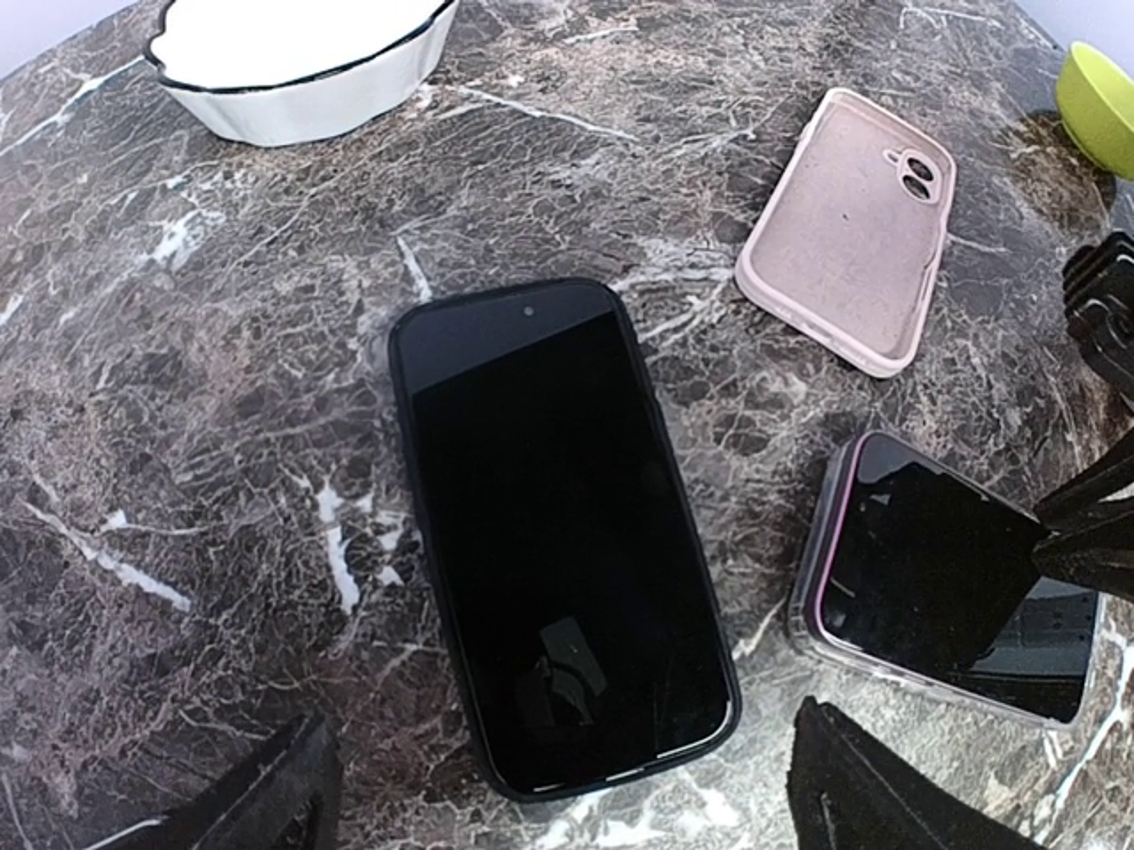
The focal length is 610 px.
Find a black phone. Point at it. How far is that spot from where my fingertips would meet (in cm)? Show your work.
Where the fingertips would meet: pixel (567, 749), depth ≈ 9.2 cm
Black phone: pixel (573, 585), depth ≈ 16.3 cm
Forward = object depth - fingertip depth = 16.3 - 9.2 = 7.1 cm
Right of the fingertips ≈ 0.3 cm
Down from the fingertips ≈ -1.1 cm
Straight-line distance = √(forward² + right² + down²) = √(7.1² + 0.3² + (-1.1)²) = 7.2 cm
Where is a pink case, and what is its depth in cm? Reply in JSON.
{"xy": [840, 257], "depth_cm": 21.7}
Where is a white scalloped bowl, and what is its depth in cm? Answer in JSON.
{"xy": [273, 71], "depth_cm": 18.2}
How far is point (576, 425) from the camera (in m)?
0.177
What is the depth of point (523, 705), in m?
0.152
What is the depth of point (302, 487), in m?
0.176
